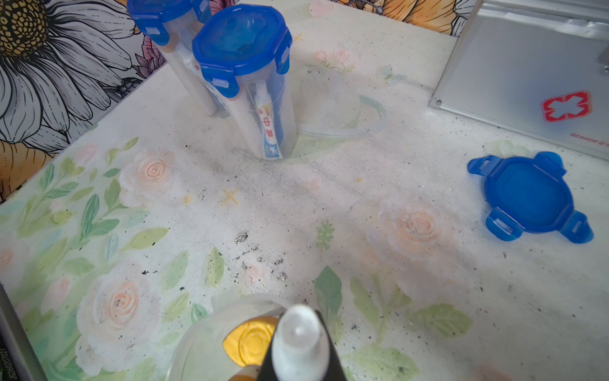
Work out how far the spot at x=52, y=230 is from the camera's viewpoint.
31.5 cm, roughly.

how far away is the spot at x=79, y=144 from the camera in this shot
It's 37.8 cm away.

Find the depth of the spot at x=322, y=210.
Close to 27.6 cm.

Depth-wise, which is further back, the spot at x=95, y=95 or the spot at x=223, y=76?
The spot at x=95, y=95 is further.

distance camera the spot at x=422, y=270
Roughly 23.6 cm.

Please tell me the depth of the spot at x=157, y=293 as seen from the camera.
That's 26.1 cm.

